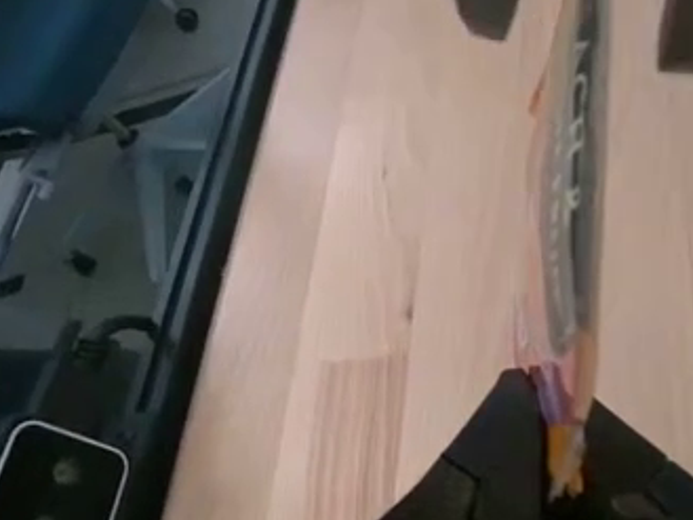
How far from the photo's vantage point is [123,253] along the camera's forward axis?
6.096 feet

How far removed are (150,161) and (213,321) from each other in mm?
1594

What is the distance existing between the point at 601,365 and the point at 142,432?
0.170 meters

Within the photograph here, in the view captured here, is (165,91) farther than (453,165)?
Yes

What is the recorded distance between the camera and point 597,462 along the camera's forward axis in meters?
0.069

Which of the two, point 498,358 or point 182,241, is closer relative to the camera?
point 498,358

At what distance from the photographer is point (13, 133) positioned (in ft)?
4.359

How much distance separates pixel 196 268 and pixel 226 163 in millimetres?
58

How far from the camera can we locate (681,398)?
0.176 metres

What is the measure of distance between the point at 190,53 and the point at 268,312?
214.3 centimetres

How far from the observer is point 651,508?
0.058m

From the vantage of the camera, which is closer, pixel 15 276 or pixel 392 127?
pixel 392 127

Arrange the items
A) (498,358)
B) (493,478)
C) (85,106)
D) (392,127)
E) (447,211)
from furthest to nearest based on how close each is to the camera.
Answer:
(85,106), (392,127), (447,211), (498,358), (493,478)

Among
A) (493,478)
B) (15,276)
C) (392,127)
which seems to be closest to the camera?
(493,478)

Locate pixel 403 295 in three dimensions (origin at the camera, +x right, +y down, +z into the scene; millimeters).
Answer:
(21, 13, 248)

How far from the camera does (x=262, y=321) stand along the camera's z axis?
278 mm

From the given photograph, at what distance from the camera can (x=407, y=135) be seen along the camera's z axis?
29.2cm

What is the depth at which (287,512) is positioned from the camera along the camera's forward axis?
22.6 centimetres

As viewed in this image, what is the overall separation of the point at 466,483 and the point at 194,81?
7.223ft

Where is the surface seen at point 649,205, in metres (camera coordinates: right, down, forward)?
(0.100, -0.018, 0.213)

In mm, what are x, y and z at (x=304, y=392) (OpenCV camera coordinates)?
(-14, 48, 249)

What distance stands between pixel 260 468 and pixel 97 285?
1.713 meters

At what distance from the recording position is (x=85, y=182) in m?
2.113
